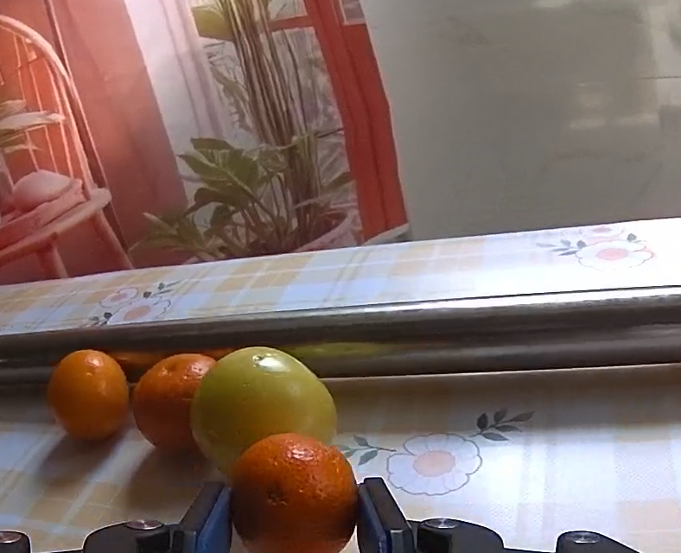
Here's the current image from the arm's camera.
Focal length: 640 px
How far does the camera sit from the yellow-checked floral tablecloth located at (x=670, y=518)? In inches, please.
6.2
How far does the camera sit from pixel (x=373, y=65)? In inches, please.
42.5
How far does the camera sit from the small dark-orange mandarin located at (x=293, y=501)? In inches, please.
5.1
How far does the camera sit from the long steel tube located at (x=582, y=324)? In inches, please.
8.7
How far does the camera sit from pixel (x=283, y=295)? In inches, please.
13.9
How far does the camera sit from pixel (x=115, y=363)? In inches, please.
10.4
